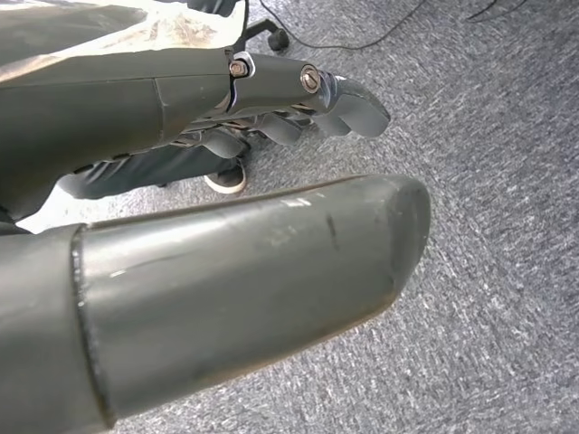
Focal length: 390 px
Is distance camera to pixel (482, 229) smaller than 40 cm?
no
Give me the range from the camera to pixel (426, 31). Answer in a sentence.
It's roughly 87.3 cm from the lens.
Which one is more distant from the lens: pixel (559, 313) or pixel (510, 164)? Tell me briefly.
Pixel (510, 164), by depth.
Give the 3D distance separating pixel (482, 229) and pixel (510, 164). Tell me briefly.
12.2 cm or so.
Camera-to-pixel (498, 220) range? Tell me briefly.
Roughly 63.8 cm from the viewpoint.
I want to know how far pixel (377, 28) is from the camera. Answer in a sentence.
The camera is 96.3 cm from pixel (377, 28).
